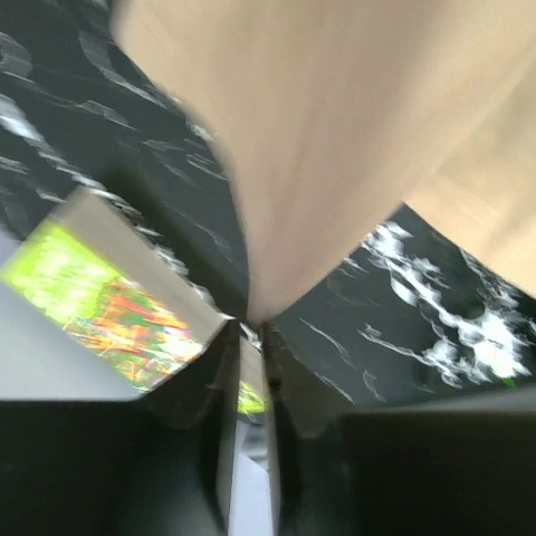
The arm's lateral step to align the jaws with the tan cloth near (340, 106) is 0.03 m right.
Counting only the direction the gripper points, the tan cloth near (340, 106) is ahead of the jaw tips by 0.08 m.
